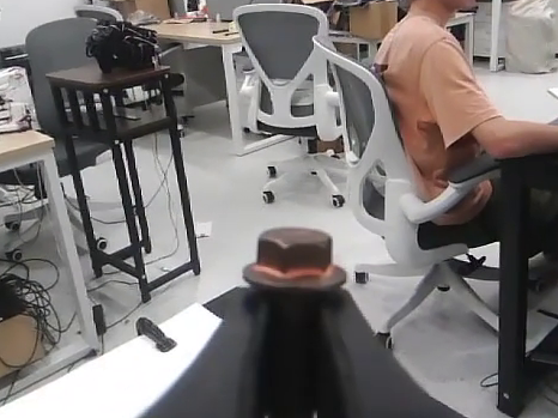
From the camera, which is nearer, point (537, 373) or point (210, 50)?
point (537, 373)

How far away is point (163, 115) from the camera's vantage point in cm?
220.3

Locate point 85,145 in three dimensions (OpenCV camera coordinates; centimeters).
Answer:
(-84.6, -27.9, 259.5)

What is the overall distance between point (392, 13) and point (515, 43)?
8.149 ft

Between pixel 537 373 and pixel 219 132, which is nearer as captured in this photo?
pixel 537 373

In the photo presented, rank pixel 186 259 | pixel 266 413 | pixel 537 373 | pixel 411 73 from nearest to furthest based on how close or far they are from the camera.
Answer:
pixel 266 413 → pixel 411 73 → pixel 537 373 → pixel 186 259

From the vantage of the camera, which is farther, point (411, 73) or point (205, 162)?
point (205, 162)

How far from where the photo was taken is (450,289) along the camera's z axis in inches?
84.00

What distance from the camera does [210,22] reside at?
4.435 m

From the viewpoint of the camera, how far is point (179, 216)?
9.515ft

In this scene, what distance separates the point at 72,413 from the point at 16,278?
1.597 metres

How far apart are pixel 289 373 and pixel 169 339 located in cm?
69.7

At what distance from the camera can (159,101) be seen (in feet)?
7.537

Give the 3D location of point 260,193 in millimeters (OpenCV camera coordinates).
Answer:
(-101, -85, 3183)

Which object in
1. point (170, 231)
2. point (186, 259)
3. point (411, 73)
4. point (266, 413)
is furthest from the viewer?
point (170, 231)

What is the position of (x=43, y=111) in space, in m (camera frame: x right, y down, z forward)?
(-0.964, -0.400, 2.432)

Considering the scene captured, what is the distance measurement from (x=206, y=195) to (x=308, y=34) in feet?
3.619

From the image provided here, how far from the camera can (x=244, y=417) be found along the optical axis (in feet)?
0.251

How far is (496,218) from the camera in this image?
1.659m

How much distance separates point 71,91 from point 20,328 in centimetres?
83.9

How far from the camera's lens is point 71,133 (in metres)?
2.262

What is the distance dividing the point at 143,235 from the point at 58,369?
659 mm

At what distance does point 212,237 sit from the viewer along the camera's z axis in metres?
2.751
